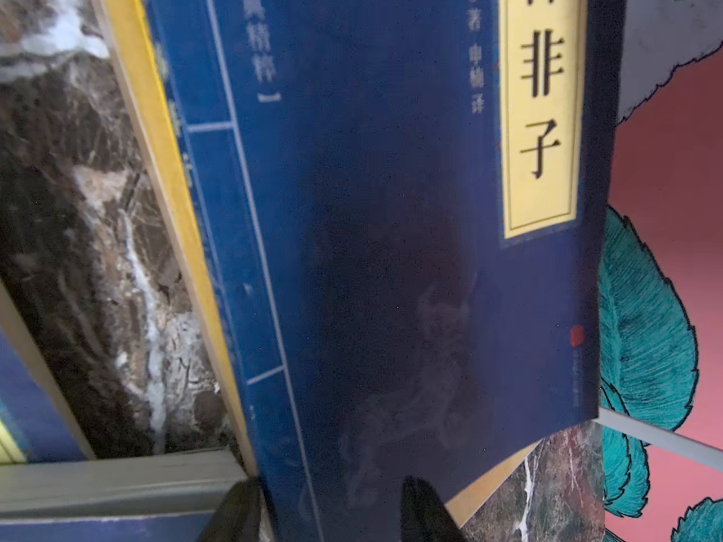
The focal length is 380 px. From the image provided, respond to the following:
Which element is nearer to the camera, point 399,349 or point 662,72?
point 399,349

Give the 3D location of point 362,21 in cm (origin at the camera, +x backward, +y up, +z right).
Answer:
(-8.5, 5.1, 0.0)

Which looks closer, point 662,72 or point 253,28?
point 253,28

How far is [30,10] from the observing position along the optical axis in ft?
0.330

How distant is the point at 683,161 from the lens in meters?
0.303

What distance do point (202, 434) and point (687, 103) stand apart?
1.199 ft

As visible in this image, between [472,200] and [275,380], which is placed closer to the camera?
[275,380]

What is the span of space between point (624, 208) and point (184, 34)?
0.368m

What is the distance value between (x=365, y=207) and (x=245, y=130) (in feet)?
0.107

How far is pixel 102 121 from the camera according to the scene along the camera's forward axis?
0.371 feet

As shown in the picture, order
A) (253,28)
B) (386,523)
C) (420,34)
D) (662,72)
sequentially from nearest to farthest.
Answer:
(253,28) → (420,34) → (386,523) → (662,72)

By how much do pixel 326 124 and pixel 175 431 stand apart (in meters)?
0.118

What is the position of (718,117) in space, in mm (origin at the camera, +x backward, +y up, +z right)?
(-283, 96, 238)

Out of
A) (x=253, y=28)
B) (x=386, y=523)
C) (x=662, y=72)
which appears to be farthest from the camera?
(x=662, y=72)

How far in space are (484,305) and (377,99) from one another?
0.068 metres

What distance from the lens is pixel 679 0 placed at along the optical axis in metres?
0.277

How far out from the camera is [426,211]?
0.104 metres

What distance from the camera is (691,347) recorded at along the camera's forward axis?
1.113 ft

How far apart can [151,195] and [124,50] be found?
0.047 meters

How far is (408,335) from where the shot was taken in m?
0.110

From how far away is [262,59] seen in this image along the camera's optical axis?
0.243 ft

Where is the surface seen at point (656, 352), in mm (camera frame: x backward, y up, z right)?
(-359, -68, 258)

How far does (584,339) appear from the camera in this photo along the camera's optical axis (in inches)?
6.02
